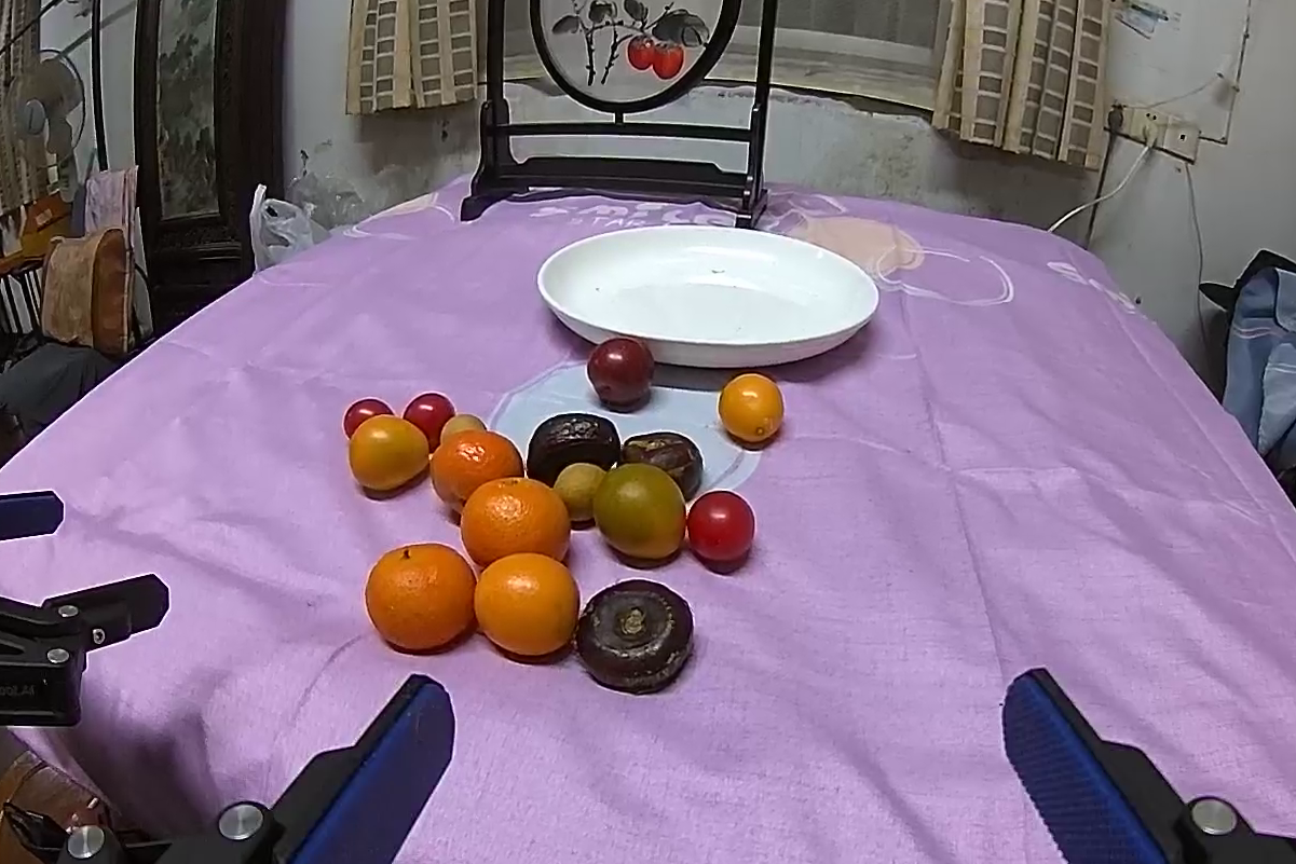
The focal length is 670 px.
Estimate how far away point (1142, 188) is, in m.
1.109
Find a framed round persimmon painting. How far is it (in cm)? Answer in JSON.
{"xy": [630, 28], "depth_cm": 62.6}
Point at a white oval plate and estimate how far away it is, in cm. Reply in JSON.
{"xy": [707, 297], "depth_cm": 51.5}
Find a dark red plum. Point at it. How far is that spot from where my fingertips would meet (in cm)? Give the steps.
Where the fingertips would meet: at (736, 672), depth ≈ 12.9 cm
Dark red plum: at (622, 370), depth ≈ 36.8 cm
Ahead = object depth − fingertip depth = 36.8 − 12.9 = 23.9 cm
Right of the fingertips ≈ -6.2 cm
Down from the fingertips ≈ -10.4 cm
Total distance = √(ahead² + right² + down²) = √(23.9² + (-6.2)² + (-10.4)²) = 26.8 cm
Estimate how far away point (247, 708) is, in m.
0.179
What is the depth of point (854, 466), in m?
0.344
